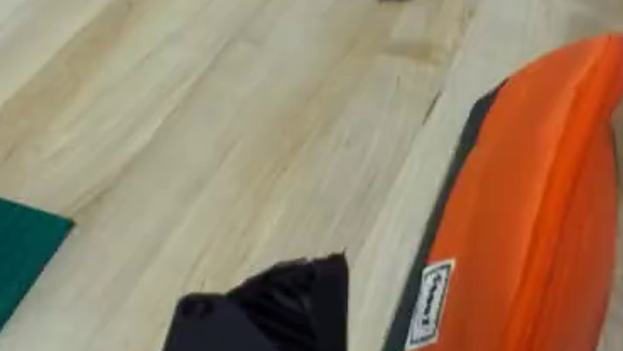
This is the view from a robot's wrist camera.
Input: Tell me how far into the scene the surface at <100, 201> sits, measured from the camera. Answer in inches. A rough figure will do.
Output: 13 in
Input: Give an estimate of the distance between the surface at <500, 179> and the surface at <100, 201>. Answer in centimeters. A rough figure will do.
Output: 20 cm
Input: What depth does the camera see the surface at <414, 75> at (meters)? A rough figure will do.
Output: 0.38 m
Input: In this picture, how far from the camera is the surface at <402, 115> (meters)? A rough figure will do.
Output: 0.36 m
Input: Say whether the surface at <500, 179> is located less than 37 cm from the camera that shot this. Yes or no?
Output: Yes
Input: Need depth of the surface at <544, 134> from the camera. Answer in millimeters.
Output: 233 mm
